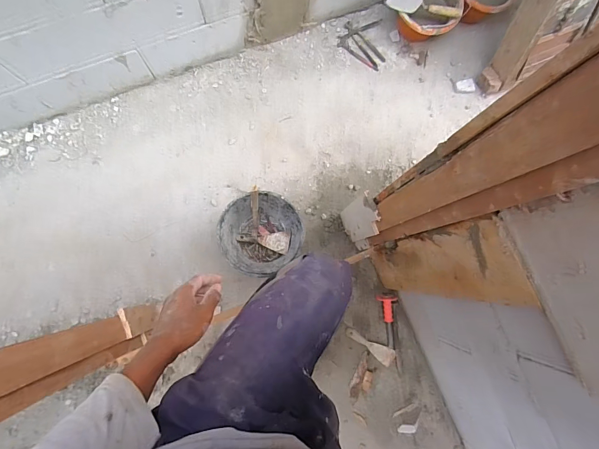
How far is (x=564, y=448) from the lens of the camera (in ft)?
2.237

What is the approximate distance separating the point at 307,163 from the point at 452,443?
1174mm

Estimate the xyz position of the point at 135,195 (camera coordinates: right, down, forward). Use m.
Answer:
(-0.627, -0.111, 1.344)

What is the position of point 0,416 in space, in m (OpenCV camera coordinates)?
(-0.467, 0.300, 0.549)

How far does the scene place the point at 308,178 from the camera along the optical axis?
138.3 cm

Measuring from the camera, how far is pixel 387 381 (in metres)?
1.310

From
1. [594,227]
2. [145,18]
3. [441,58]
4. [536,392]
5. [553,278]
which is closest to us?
[594,227]

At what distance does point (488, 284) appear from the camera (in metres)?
0.670

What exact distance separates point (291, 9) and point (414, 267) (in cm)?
102.8

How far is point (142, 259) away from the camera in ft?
4.351

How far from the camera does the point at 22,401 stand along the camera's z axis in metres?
0.594

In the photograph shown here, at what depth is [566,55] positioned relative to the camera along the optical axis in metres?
0.328

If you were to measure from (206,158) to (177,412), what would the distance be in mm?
1075

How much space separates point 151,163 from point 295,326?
42.38 inches

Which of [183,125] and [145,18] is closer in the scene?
[145,18]

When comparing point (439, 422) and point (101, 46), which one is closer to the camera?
point (101, 46)

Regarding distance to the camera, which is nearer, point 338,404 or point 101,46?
point 101,46

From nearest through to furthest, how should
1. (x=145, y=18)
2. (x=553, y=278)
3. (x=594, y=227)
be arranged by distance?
(x=594, y=227)
(x=553, y=278)
(x=145, y=18)

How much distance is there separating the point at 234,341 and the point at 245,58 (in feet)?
4.047

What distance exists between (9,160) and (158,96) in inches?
23.22

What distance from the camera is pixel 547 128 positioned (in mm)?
375

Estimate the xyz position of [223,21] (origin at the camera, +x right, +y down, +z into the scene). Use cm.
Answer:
(-26.3, -70.7, 122.1)

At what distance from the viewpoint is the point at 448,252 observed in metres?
0.757
